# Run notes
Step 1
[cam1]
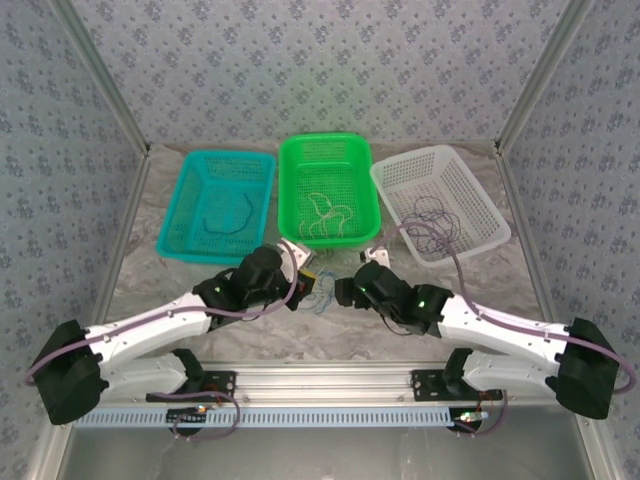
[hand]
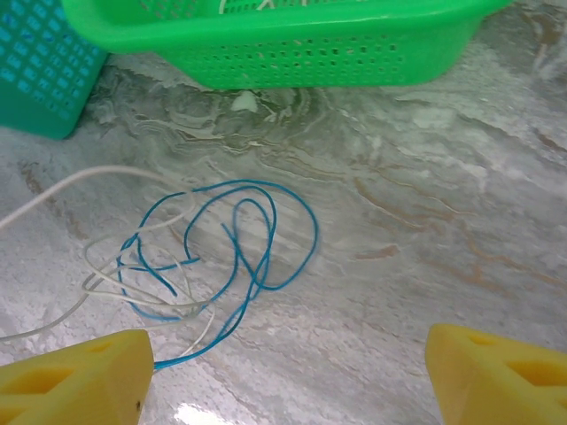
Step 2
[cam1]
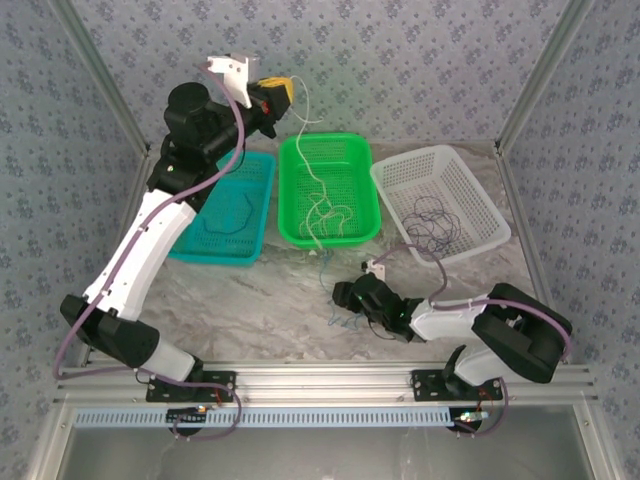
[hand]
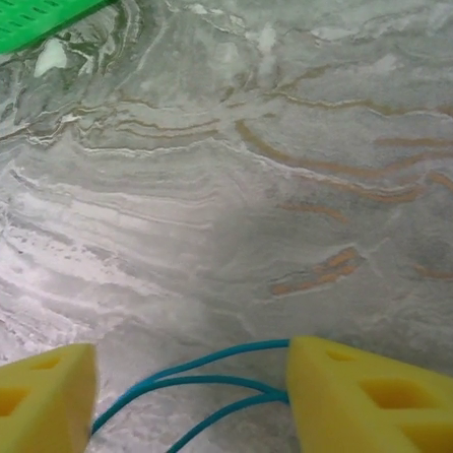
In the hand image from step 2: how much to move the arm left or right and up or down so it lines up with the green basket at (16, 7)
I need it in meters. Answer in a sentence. 0.066 metres to the left and 0.078 metres up should do it.
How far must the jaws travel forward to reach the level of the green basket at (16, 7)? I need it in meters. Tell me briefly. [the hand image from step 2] 0.098 metres in the pointing direction.
